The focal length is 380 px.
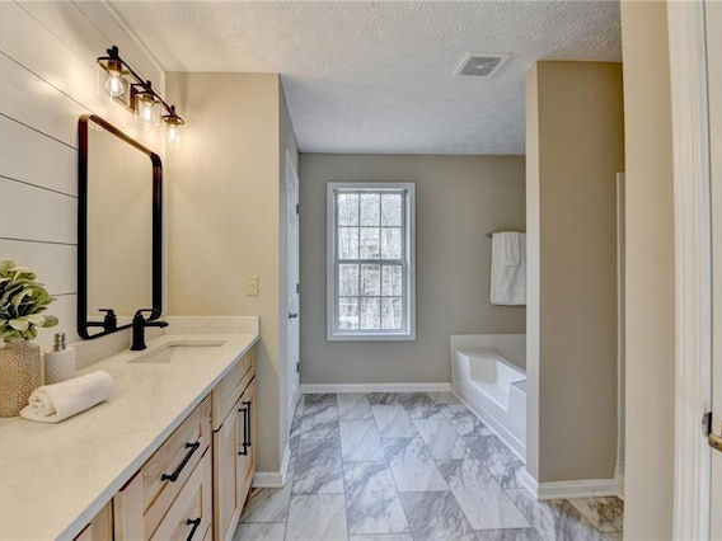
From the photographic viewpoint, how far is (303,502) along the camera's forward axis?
6.68 feet

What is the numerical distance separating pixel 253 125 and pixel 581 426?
2489 mm

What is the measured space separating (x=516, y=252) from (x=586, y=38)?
215cm

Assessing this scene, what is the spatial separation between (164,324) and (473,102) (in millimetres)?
2367

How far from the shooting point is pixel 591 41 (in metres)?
1.93

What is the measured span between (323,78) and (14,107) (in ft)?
5.07

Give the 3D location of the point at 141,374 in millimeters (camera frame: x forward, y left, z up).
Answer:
(1379, 803, -379)

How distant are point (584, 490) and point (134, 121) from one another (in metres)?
3.03

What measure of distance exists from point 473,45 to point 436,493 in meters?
2.40

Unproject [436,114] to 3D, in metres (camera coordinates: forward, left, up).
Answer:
(2.85, -0.56, 1.16)

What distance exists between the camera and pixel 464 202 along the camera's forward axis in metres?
3.91

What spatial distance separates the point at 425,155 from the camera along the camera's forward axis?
3878 mm

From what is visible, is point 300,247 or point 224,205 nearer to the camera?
point 224,205

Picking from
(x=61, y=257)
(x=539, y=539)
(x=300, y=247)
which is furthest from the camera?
(x=300, y=247)

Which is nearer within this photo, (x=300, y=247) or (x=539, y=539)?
(x=539, y=539)

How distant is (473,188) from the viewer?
3.92m

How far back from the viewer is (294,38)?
6.08 ft

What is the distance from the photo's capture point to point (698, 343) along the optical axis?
79 centimetres

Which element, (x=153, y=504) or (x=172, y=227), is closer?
(x=153, y=504)

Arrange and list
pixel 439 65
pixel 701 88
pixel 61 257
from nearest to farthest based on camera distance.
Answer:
pixel 701 88
pixel 61 257
pixel 439 65

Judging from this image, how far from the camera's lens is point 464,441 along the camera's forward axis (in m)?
2.79

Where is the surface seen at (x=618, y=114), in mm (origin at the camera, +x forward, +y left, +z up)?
(2114, -1404, 851)

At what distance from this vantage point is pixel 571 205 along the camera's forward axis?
81.8 inches
